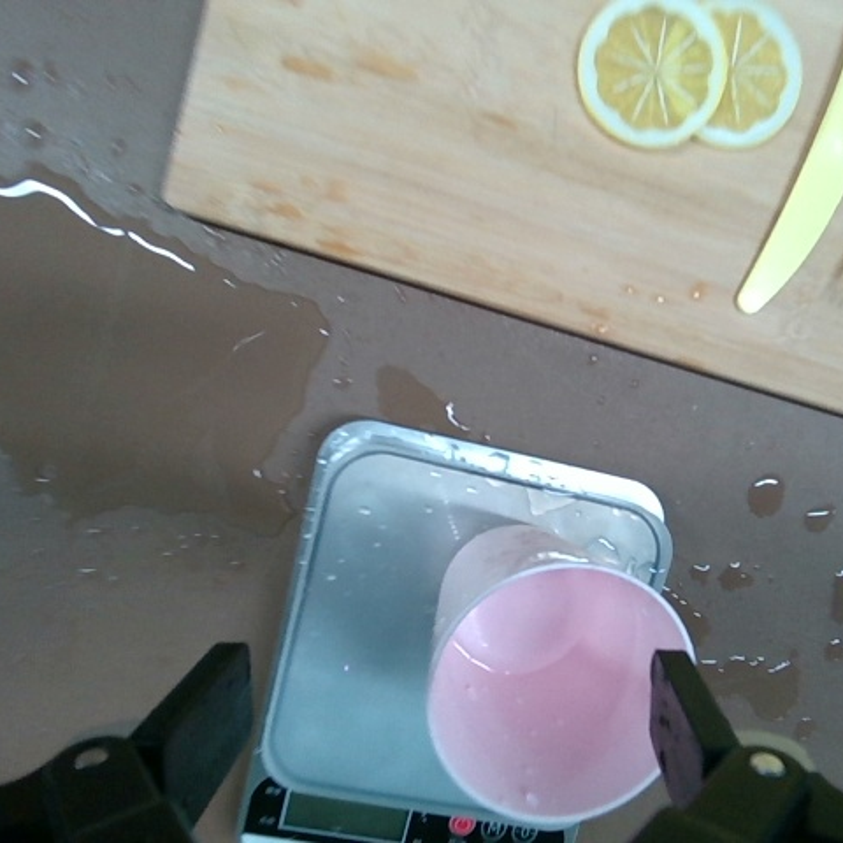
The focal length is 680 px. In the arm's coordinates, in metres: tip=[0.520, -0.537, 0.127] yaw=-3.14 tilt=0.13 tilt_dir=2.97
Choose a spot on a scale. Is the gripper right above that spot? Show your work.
Scale: at (367, 596)
Where the gripper would land: (443, 617)
Gap right in the picture ≈ -0.026 m
Gap up in the picture ≈ -0.012 m, after correcting for the viewing angle (in raw pixels, the point is above the landing spot)
Picture right, in the arm's axes = (cos(yaw), sin(yaw)) = (cos(-3.14), sin(-3.14)) = (-1.000, -0.002)
Picture up, in the arm's axes = (-sin(yaw), cos(yaw)) = (0.002, -1.000)
Move = gap right · picture right + gap up · picture up = -0.026 · (-1.000, -0.002) + (-0.012) · (0.002, -1.000) = (0.026, 0.012) m
Goal = tip + move = (0.520, -0.537) + (0.026, 0.012) = (0.546, -0.525) m
Length of the move = √(0.026² + 0.012²) = 0.029 m
Lined up (within 0.02 m)? 0.029 ≥ 0.02, so no
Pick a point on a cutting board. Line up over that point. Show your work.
Cutting board: at (455, 194)
Where the gripper would land: (443, 617)
Gap right in the picture ≈ 0.013 m
Gap up in the picture ≈ 0.143 m
Picture right, in the arm's axes = (cos(yaw), sin(yaw)) = (cos(-3.14), sin(-3.14)) = (-1.000, -0.002)
Picture up, in the arm's axes = (-sin(yaw), cos(yaw)) = (0.002, -1.000)
Move = gap right · picture right + gap up · picture up = 0.013 · (-1.000, -0.002) + 0.143 · (0.002, -1.000) = (-0.013, -0.143) m
Goal = tip + move = (0.520, -0.537) + (-0.013, -0.143) = (0.507, -0.680) m
Length of the move = √((-0.013)² + (-0.143)²) = 0.144 m
Lined up before the move (within 0.02 m)? 0.144 ≥ 0.02, so no
